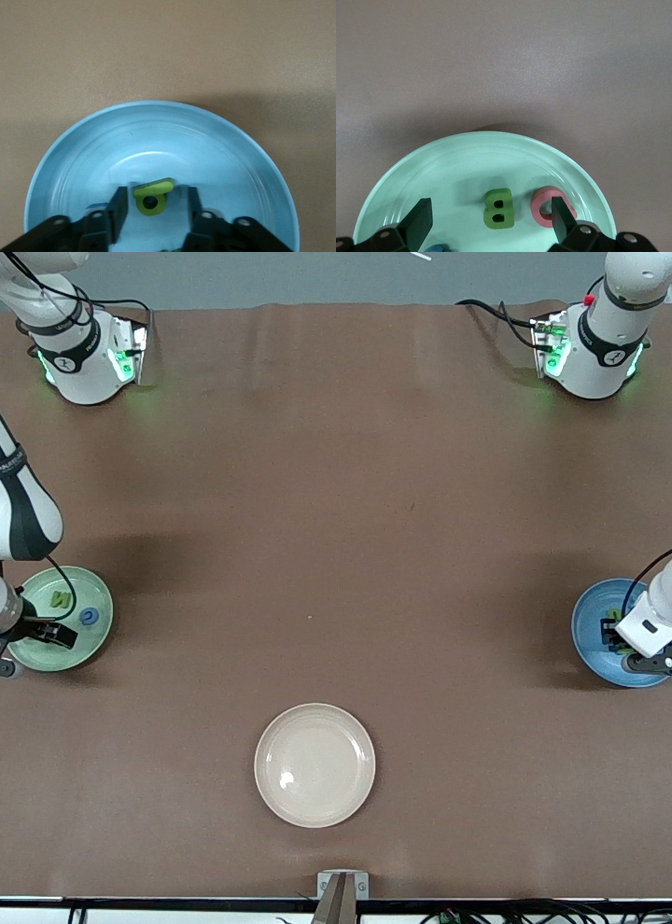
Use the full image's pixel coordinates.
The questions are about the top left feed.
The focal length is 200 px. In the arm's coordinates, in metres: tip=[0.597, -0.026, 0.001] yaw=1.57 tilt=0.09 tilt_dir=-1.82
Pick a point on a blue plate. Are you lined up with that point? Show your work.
Blue plate: at (79, 152)
Spot straight below the gripper: (156, 205)
Gap right in the picture ≈ -0.059 m
Gap up in the picture ≈ 0.044 m
Picture right, in the arm's axes = (cos(yaw), sin(yaw)) = (cos(1.57), sin(1.57)) = (0.001, 1.000)
Picture up, in the arm's axes = (-sin(yaw), cos(yaw)) = (-1.000, 0.001)
Move = gap right · picture right + gap up · picture up = -0.059 · (0.001, 1.000) + 0.044 · (-1.000, 0.001) = (-0.044, -0.059) m
New position = tip + move = (0.597, -0.026) + (-0.044, -0.059) = (0.553, -0.085) m
Distance to move = √((-0.044)² + (-0.059)²) = 0.074 m
Lined up (within 0.02 m)? 0.074 ≥ 0.02, so no
